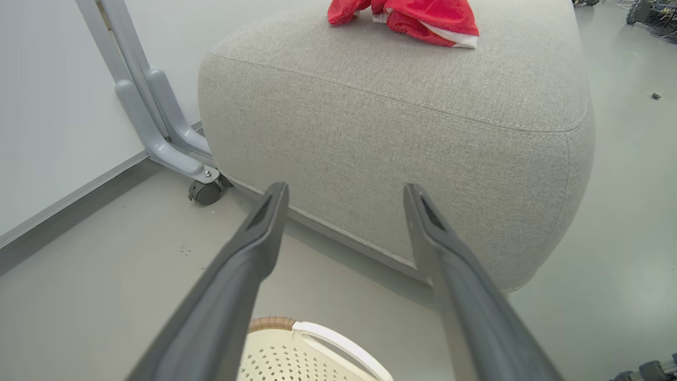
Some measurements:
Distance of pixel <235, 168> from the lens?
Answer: ~49.1 centimetres
